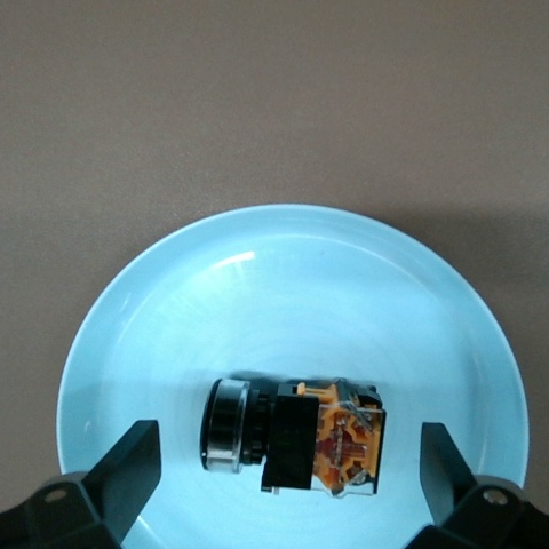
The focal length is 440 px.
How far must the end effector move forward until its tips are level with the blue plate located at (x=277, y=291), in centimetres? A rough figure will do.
2 centimetres
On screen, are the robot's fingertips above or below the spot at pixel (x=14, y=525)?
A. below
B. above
B
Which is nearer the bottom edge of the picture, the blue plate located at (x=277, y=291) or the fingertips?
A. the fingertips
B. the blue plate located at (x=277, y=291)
A
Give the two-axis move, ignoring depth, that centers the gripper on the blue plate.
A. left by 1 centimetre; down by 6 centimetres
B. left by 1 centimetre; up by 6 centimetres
B
